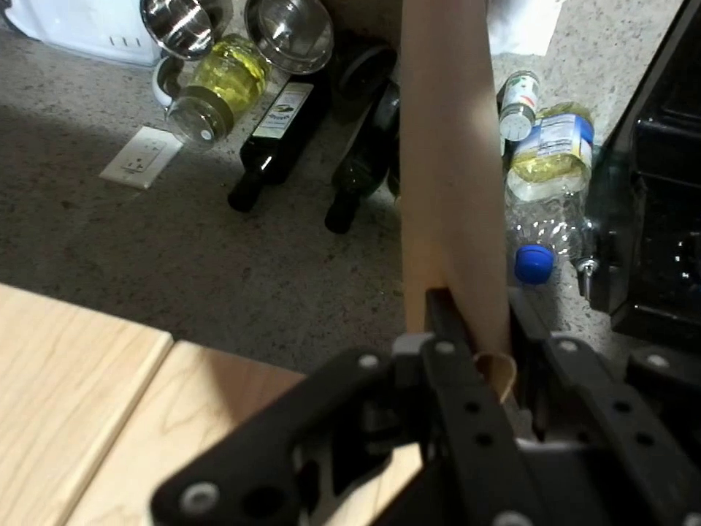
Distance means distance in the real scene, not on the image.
Q1. How far would I have to move to get from the point at (624, 204) to the point at (567, 294) in a straight line?
A1. Around 12.9 centimetres.

Q2. For this image, is the camera closer to the point at (565, 304) or not, when compared with the point at (453, 227)? Return a boolean.
A2. False

Q3. How far back from the lens is the point at (598, 38)?
A3. Around 64.9 centimetres.

